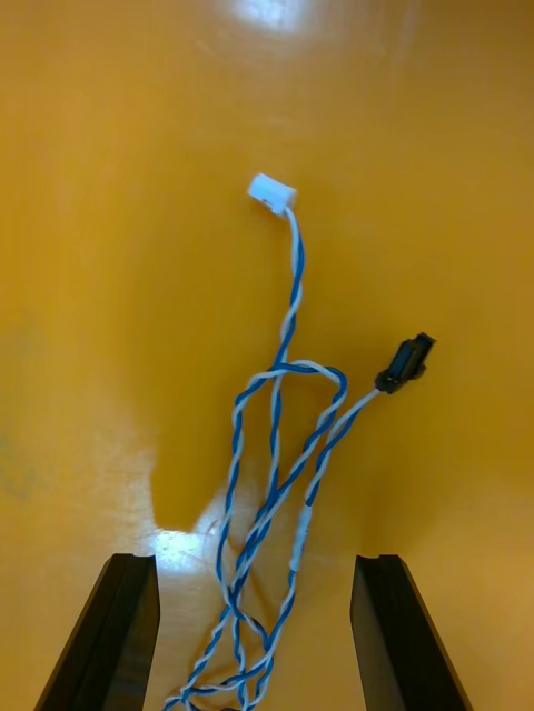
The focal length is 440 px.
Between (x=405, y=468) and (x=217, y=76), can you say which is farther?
(x=405, y=468)

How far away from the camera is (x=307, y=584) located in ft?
0.38

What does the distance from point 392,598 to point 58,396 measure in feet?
0.28

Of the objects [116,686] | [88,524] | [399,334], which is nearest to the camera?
[116,686]

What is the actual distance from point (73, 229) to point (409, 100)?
0.236ft

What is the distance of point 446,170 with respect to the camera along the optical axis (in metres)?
0.08

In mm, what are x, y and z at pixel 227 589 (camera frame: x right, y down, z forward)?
(-8, 60, 112)

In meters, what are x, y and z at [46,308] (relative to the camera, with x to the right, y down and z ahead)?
(-0.048, -0.011, 0.099)

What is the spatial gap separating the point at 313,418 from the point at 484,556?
0.189 ft

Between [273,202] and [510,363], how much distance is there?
61 millimetres

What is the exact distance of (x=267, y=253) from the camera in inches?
3.62

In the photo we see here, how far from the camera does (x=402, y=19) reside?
78 mm

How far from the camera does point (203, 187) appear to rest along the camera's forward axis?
0.292 ft

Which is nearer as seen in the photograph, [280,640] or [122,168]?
[122,168]

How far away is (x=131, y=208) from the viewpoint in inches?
3.60

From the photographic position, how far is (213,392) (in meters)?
0.10

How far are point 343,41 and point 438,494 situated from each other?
99 mm

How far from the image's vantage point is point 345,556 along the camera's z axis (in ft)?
0.37

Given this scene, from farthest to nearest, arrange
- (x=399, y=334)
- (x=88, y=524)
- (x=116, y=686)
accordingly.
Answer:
1. (x=88, y=524)
2. (x=399, y=334)
3. (x=116, y=686)

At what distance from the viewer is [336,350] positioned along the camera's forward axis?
9.7 cm

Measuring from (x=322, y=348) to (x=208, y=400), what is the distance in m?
0.03

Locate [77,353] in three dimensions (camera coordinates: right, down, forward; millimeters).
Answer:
(-42, 0, 102)

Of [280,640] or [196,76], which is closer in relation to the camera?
[196,76]
